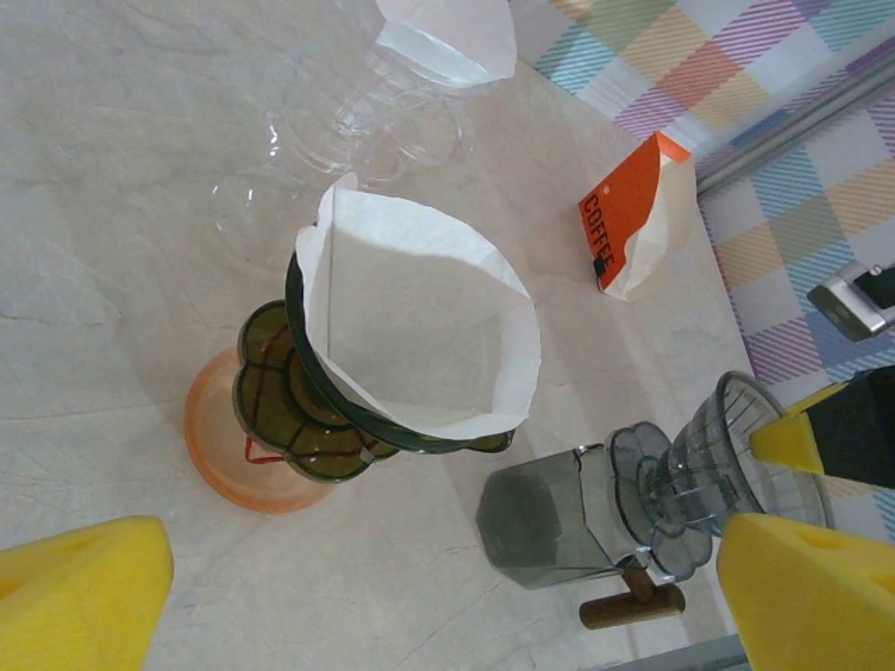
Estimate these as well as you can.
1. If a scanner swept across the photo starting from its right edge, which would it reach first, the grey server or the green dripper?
the grey server
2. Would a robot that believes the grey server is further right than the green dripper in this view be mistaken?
no
